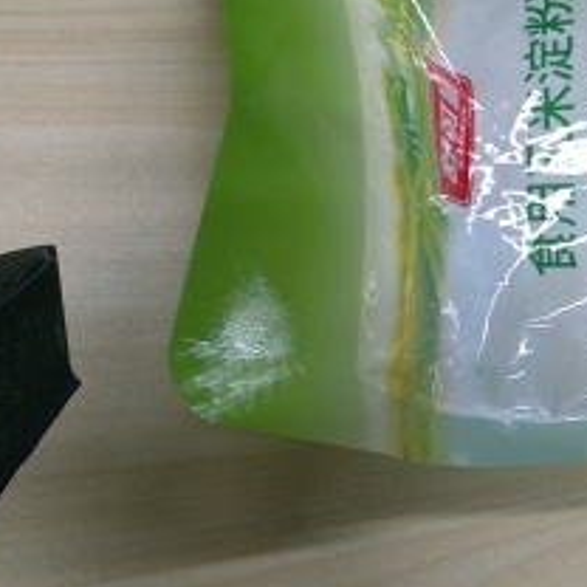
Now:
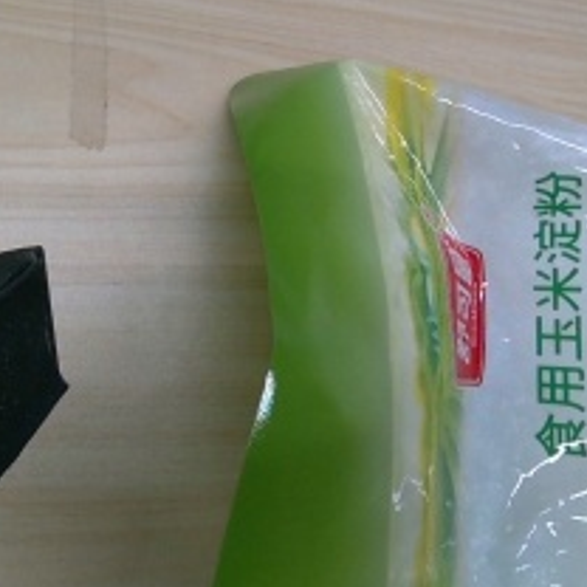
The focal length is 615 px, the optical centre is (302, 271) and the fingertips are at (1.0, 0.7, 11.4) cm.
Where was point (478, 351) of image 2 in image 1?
[465, 172]
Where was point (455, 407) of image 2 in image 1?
[439, 220]
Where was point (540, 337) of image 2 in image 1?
[530, 155]
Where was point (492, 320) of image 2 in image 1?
[481, 143]
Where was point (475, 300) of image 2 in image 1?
[463, 124]
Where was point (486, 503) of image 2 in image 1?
[473, 317]
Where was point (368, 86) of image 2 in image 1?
out of view
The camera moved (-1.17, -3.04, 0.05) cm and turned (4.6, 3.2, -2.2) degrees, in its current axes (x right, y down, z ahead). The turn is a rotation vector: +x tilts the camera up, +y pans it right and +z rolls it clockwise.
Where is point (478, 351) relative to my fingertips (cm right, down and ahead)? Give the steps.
Same point in image 1: (465, 172)
Lens distortion: small
Corrected for the turn = (465, 172) rotated by (-4.6, -3.2, 2.2) degrees = (430, 229)
Disparity in y = 229 - 351 = -122 px
Pixels from centre = 229 - 271 = -42 px
Depth = (focal length × move down - pixels from centre × move ahead) / disparity = (615 × (-3.04) - (-42) × 0.05) / (-122) = (-1869.6 - (-2.1)) / (-122) = -1867.5 / (-122) = 15.3 cm
Right of the camera = (x - centre x) × depth / focal length = (478 - 302) × 15.3 / 615 = 4.4 cm
Down from the camera = (y - centre y) × depth / focal length = (351 - 271) × 15.3 / 615 = 2.0 cm
Offset = (right, down, depth) - fingertips = (4.4, 2.0, 15.3) - (1.0, 0.7, 11.4) = (3.4, 1.3, 3.9) cm
If I closed now, would that point be between the fingertips? no
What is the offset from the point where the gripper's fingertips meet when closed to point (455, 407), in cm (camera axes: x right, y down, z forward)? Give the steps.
Same point in image 1: (439, 220)
Lens distortion: small
Corrected for the turn = (439, 220) rotated by (-4.6, -3.2, 2.2) degrees = (404, 274)
Disparity in y = 274 - 407 = -133 px
Pixels from centre = 274 - 271 = 3 px
Depth = (focal length × move down - pixels from centre × move ahead) / disparity = (615 × (-3.04) - 3 × 0.05) / (-133) = (-1869.6 - 0.15) / (-133) = -1869.75 / (-133) = 14.1 cm
Right of the camera = (x - centre x) × depth / focal length = (455 - 302) × 14.1 / 615 = 3.5 cm
Down from the camera = (y - centre y) × depth / focal length = (407 - 271) × 14.1 / 615 = 3.1 cm
Offset = (right, down, depth) - fingertips = (3.5, 3.1, 14.1) - (1.0, 0.7, 11.4) = (2.5, 2.4, 2.7) cm
If I closed now, would that point be between the fingertips? no
